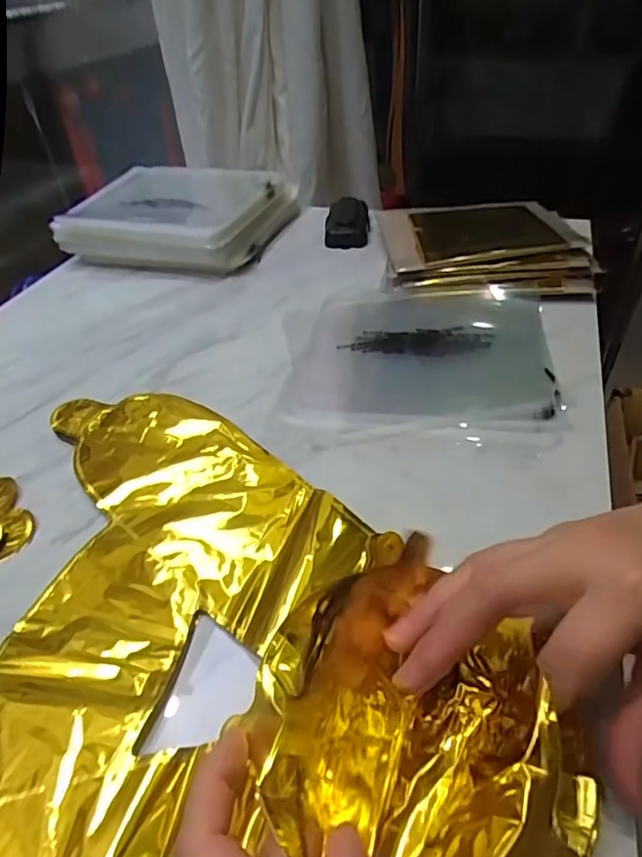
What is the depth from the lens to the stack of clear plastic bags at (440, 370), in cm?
47.2
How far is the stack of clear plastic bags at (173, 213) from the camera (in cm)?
70.5
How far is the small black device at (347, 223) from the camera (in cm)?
69.0
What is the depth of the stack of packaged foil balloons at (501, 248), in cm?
59.8
